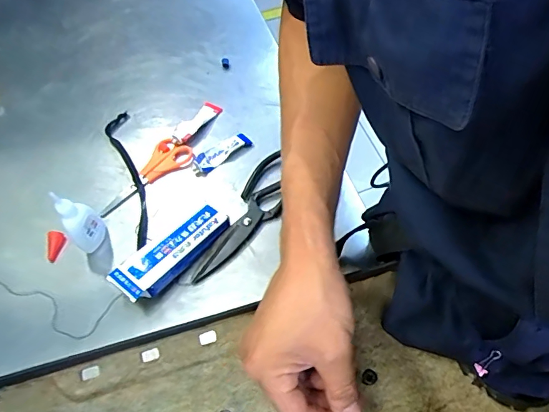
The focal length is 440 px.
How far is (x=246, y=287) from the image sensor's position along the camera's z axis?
472 mm

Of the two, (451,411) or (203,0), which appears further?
(203,0)

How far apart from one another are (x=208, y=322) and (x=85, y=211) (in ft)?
0.646

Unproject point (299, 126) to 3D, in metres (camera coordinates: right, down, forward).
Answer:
(0.023, -0.063, 0.349)

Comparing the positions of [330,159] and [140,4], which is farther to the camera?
[140,4]

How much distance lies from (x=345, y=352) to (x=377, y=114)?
161 mm

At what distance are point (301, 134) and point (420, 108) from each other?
0.146m

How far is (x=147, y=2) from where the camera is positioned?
2.632 ft

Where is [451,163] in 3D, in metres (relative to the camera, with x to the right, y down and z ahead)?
(0.101, -0.024, 0.234)

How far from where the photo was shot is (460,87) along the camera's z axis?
182mm

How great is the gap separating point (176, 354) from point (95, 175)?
290 millimetres

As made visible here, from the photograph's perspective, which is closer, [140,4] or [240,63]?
[240,63]

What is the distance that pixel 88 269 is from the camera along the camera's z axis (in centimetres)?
51.8

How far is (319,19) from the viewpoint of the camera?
0.255 m

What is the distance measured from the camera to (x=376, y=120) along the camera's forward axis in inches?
11.31

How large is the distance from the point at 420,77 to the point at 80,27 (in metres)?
0.710

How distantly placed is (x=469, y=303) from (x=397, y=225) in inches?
3.46

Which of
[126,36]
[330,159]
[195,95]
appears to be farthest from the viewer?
[126,36]

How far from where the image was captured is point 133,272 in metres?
0.457

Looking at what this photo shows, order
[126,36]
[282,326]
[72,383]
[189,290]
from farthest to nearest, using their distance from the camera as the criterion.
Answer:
[126,36]
[189,290]
[72,383]
[282,326]

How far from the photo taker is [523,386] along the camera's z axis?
13.97 inches

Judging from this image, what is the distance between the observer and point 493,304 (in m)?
0.323

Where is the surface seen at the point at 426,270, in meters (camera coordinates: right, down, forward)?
(0.129, 0.054, 0.350)
